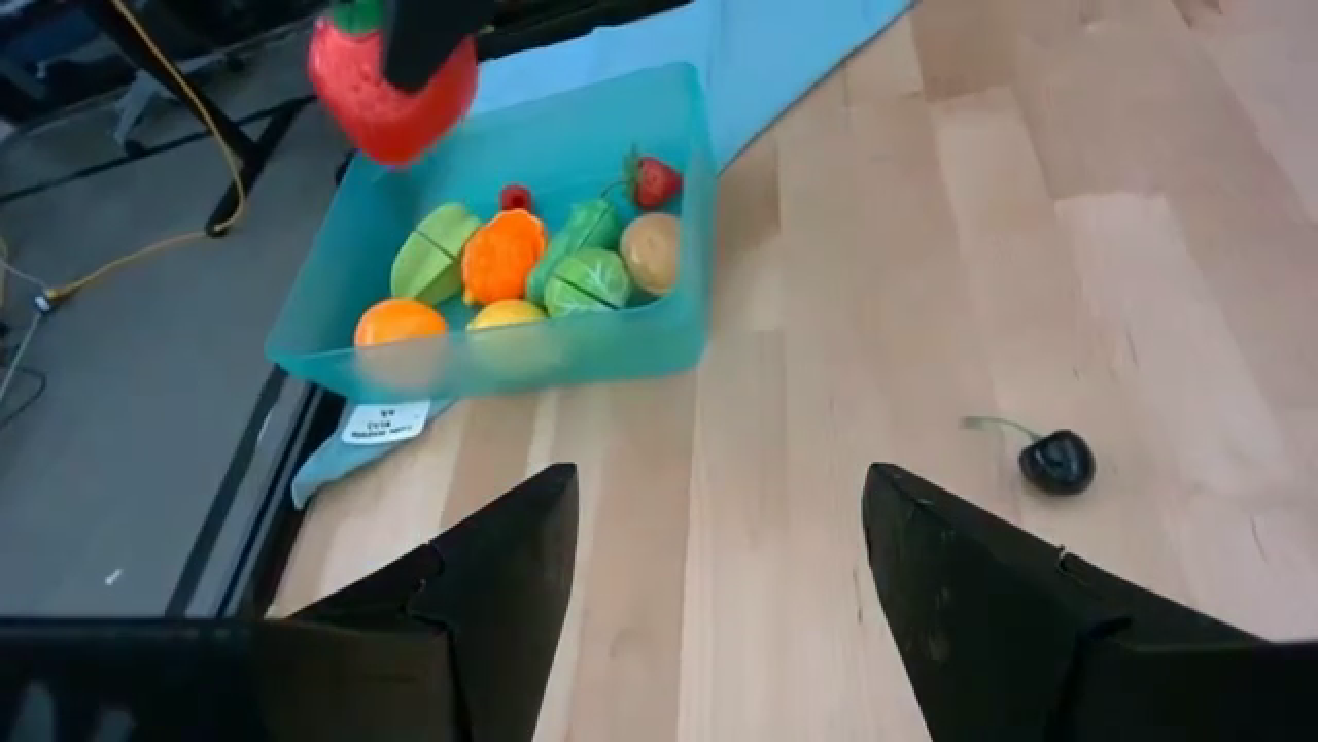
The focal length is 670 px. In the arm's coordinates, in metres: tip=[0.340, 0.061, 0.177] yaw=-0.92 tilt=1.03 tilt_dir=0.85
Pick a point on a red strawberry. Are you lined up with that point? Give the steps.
Red strawberry: at (655, 182)
Going straight down, the gripper lands at: (854, 708)
Offset right in the picture ~ -0.064 m
Offset up in the picture ~ 0.286 m
Picture right, in the arm's axes = (cos(yaw), sin(yaw)) = (cos(-0.92), sin(-0.92)) = (0.606, -0.796)
Picture up, in the arm's axes = (-sin(yaw), cos(yaw)) = (0.796, 0.606)
Move = offset right * picture right + offset up * picture up = -0.064 * (0.606, -0.796) + 0.286 * (0.796, 0.606) = (0.189, 0.224) m
Goal = tip + move = (0.340, 0.061) + (0.189, 0.224) = (0.529, 0.285) m
Distance to move = sqrt(0.189**2 + 0.224**2) = 0.293 m
Lined up (within 0.02 m)? 0.293 >= 0.02, so no
